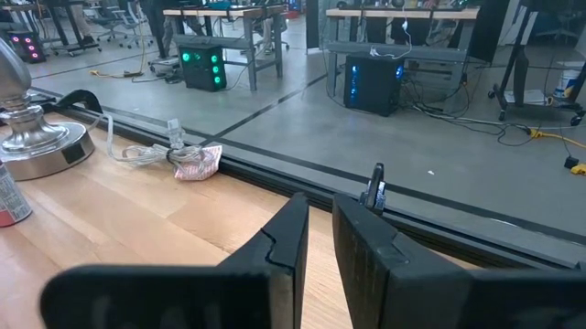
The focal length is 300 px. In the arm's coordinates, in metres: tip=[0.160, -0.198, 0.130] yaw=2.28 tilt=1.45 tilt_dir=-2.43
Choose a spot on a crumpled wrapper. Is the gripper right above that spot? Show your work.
Crumpled wrapper: pixel (210, 167)
Going straight down, the gripper lands: below the image
Gap right in the image ≈ -0.125 m
Gap up in the image ≈ 0.258 m
Image right, in the arm's axes = (cos(yaw), sin(yaw)) = (cos(2.28), sin(2.28)) = (-0.651, 0.759)
Image up, in the arm's axes = (-sin(yaw), cos(yaw)) = (-0.759, -0.651)
Move = gap right · image right + gap up · image up = -0.125 · (-0.651, 0.759) + 0.258 · (-0.759, -0.651) = (-0.114, -0.263) m
New position = tip + move = (0.160, -0.198) + (-0.114, -0.263) = (0.046, -0.461) m
Distance to move = √((-0.114)² + (-0.263)²) = 0.287 m
Lined up (within 0.02 m)? 0.287 ≥ 0.02, so no
